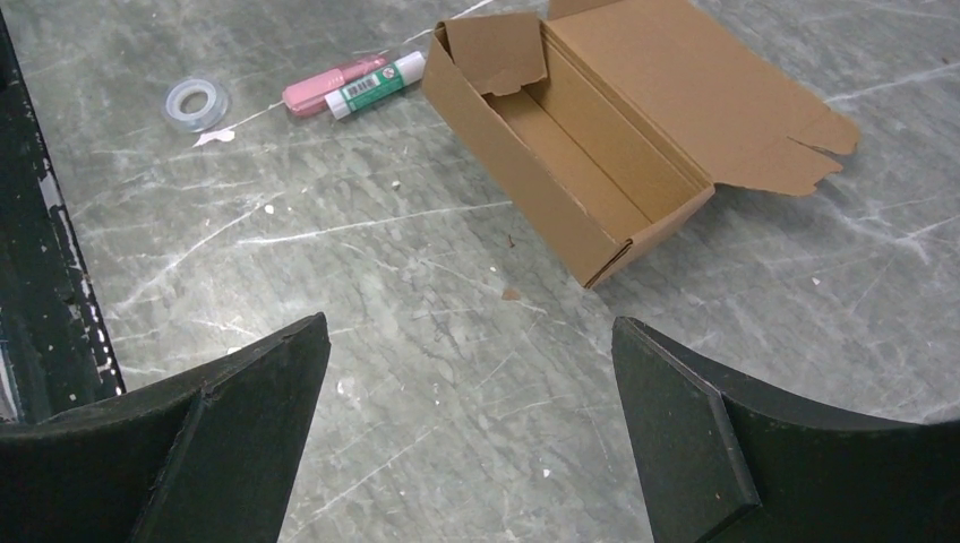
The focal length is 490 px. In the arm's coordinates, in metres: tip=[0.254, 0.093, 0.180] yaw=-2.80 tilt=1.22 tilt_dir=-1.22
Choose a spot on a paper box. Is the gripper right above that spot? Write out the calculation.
Paper box: pixel (615, 108)
Going straight down, the gripper lands at: (489, 392)
Offset right in the picture ≈ 0.089 m
Offset up in the picture ≈ 0.189 m
Picture right, in the arm's axes = (cos(yaw), sin(yaw)) = (cos(-2.80), sin(-2.80)) = (-0.942, -0.335)
Picture up, in the arm's axes = (-sin(yaw), cos(yaw)) = (0.335, -0.942)
Move = offset right × picture right + offset up × picture up = 0.089 × (-0.942, -0.335) + 0.189 × (0.335, -0.942) = (-0.021, -0.208) m
Target = tip + move = (0.254, 0.093) + (-0.021, -0.208) = (0.233, -0.115) m
Distance to move = √((-0.021)² + (-0.208)²) = 0.209 m
Lined up (within 0.02 m)? 0.209 ≥ 0.02, so no
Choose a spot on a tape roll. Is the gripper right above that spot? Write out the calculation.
Tape roll: pixel (195, 121)
Going straight down, the gripper lands at: (489, 392)
Offset right in the picture ≈ -0.231 m
Offset up in the picture ≈ 0.205 m
Picture right, in the arm's axes = (cos(yaw), sin(yaw)) = (cos(-2.80), sin(-2.80)) = (-0.942, -0.335)
Picture up, in the arm's axes = (-sin(yaw), cos(yaw)) = (0.335, -0.942)
Move = offset right × picture right + offset up × picture up = -0.231 × (-0.942, -0.335) + 0.205 × (0.335, -0.942) = (0.286, -0.116) m
Target = tip + move = (0.254, 0.093) + (0.286, -0.116) = (0.540, -0.023) m
Distance to move = √(0.286² + (-0.116)²) = 0.309 m
Lined up (within 0.02 m)? 0.309 ≥ 0.02, so no
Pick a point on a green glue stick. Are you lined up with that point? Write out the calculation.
Green glue stick: pixel (397, 74)
Going straight down, the gripper lands at: (489, 392)
Offset right in the picture ≈ -0.070 m
Offset up in the picture ≈ 0.236 m
Picture right, in the arm's axes = (cos(yaw), sin(yaw)) = (cos(-2.80), sin(-2.80)) = (-0.942, -0.335)
Picture up, in the arm's axes = (-sin(yaw), cos(yaw)) = (0.335, -0.942)
Move = offset right × picture right + offset up × picture up = -0.070 × (-0.942, -0.335) + 0.236 × (0.335, -0.942) = (0.145, -0.199) m
Target = tip + move = (0.254, 0.093) + (0.145, -0.199) = (0.399, -0.106) m
Distance to move = √(0.145² + (-0.199)²) = 0.246 m
Lined up (within 0.02 m)? 0.246 ≥ 0.02, so no
